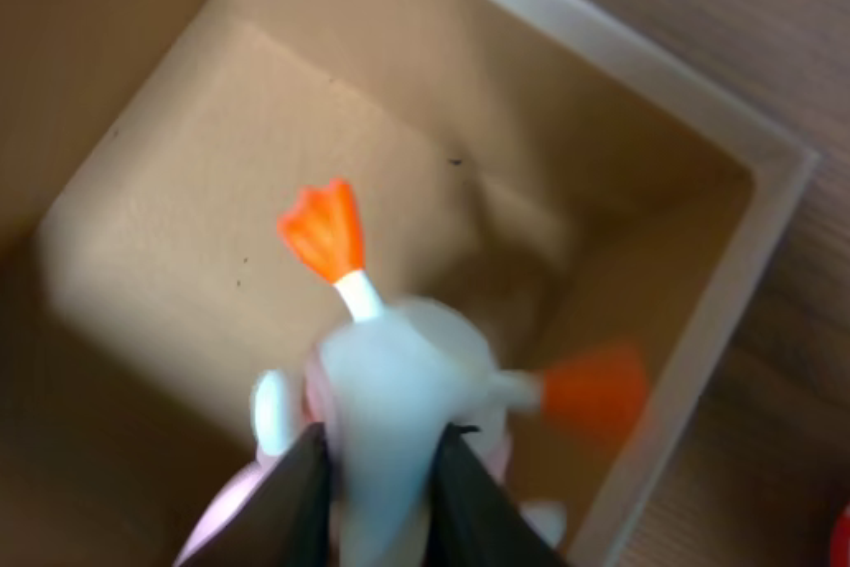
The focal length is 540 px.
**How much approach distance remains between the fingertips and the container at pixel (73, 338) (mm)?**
93

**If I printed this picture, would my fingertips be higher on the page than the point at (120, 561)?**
yes

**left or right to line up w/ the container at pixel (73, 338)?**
left

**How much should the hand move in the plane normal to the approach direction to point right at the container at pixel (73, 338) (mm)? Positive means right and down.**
-112, 33

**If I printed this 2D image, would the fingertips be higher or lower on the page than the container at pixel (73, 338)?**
lower

